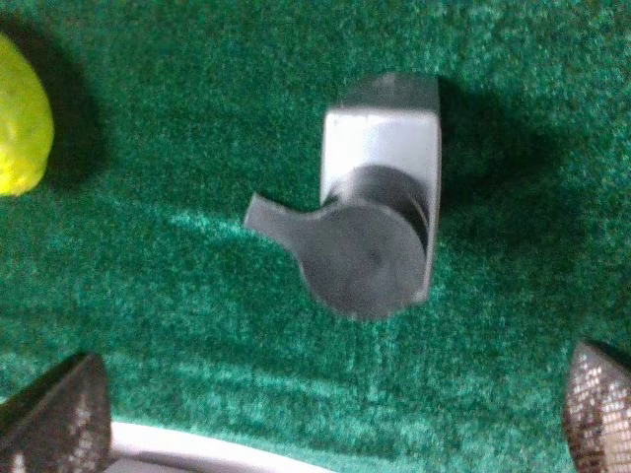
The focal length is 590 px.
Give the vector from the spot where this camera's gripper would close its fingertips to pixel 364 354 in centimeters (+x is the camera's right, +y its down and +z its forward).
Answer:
(2.2, 3.0, 19.5)

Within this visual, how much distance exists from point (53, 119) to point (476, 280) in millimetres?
224

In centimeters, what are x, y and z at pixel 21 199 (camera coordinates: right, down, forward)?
(-15.5, -2.2, 31.9)

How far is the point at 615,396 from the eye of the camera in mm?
93

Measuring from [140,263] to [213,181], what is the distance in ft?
0.212

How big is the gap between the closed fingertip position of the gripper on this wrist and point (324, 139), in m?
0.081

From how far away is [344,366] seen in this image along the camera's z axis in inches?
12.56

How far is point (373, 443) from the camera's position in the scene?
333mm

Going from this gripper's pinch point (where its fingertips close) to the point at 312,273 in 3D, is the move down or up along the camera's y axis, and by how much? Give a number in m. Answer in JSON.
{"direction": "up", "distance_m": 0.022}

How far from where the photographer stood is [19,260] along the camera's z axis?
1.093ft

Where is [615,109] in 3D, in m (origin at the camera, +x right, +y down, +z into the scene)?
(0.127, -0.055, 0.252)

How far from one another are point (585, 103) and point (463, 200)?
6.4 cm

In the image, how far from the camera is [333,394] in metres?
0.327

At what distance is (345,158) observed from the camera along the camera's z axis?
174mm

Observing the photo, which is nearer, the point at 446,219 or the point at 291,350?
the point at 446,219

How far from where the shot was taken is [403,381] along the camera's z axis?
0.316m

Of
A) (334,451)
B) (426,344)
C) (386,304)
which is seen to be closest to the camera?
(386,304)

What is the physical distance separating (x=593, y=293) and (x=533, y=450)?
198 mm

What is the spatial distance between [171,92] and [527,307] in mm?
200

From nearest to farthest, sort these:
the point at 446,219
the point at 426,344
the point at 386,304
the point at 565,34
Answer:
the point at 386,304
the point at 565,34
the point at 446,219
the point at 426,344

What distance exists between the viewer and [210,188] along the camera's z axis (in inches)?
11.69

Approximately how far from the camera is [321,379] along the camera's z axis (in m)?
0.325

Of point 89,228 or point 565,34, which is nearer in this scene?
point 565,34

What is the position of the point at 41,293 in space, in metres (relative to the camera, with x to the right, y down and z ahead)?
(-0.153, 0.030, 0.338)

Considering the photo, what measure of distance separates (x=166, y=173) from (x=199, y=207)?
0.077 ft

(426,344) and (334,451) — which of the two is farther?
(334,451)

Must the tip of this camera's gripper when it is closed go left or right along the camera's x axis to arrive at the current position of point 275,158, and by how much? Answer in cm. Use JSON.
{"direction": "left", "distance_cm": 2.3}
